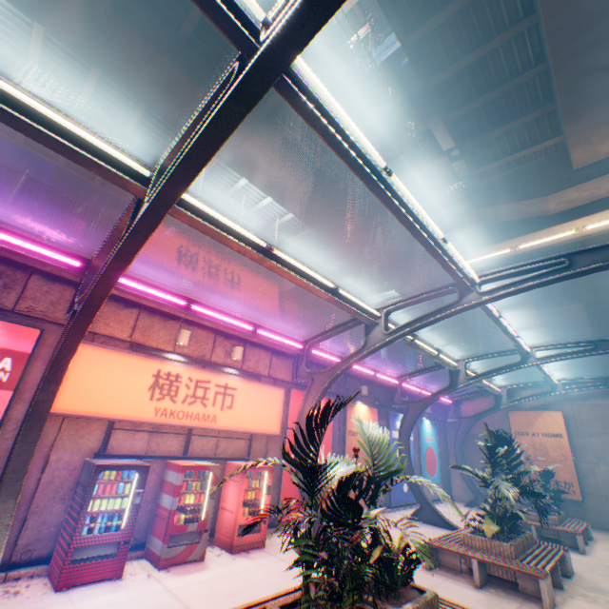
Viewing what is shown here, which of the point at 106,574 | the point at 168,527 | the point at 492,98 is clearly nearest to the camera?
the point at 106,574

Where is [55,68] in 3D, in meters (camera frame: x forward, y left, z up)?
(12.15, 9.93, 9.43)

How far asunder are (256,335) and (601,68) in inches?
525

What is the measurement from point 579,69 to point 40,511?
59.5 ft

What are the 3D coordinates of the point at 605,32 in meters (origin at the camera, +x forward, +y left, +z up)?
(8.44, -8.35, 7.53)

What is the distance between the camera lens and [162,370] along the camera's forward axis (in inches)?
326

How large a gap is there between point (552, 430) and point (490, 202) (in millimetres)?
13275

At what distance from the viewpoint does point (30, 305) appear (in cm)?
678

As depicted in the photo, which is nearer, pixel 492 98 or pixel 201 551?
pixel 201 551

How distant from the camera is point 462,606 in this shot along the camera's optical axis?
494 centimetres

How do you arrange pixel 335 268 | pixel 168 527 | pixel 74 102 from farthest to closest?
pixel 335 268
pixel 74 102
pixel 168 527

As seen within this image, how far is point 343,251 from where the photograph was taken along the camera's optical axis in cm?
1933

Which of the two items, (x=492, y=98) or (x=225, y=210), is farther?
(x=225, y=210)

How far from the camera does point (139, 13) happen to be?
9.69 meters

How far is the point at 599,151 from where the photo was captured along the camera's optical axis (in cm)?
1166

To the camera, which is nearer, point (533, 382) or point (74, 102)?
point (74, 102)

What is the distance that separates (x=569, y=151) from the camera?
11.8 metres

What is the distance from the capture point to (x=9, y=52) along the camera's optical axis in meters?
11.5

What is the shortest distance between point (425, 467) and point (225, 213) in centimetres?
1895

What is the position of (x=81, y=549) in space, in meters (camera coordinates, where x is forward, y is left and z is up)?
(5.81, 4.26, -4.68)

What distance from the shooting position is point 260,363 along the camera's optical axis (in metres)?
11.0

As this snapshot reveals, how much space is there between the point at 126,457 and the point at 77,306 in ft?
12.5

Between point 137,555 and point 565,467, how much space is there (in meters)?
20.2
